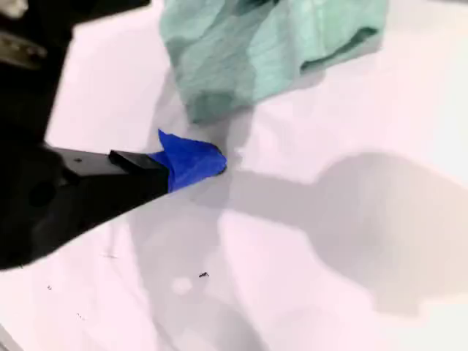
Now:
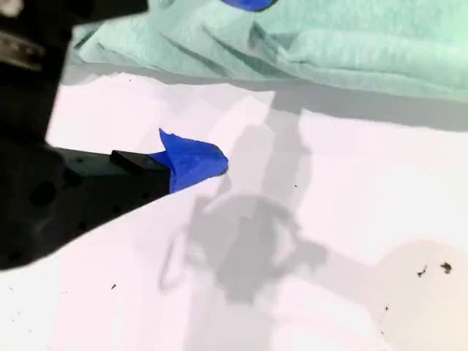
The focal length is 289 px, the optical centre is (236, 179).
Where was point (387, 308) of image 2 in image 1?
out of view
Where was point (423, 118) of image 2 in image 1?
out of view
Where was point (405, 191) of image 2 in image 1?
out of view
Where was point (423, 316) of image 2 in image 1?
out of view
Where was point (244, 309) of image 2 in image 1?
out of view
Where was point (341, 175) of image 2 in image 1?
out of view
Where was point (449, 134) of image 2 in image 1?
out of view
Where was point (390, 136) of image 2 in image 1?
out of view
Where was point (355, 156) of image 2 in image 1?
out of view
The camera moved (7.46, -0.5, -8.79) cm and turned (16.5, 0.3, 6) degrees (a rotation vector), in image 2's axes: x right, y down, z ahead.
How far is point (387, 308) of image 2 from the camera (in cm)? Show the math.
Same point in image 1: out of view, so can't triangulate
Depth by eye: about 9.8 cm
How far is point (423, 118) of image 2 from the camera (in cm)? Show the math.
Same point in image 1: out of view, so can't triangulate
Depth by eye: about 10.0 cm
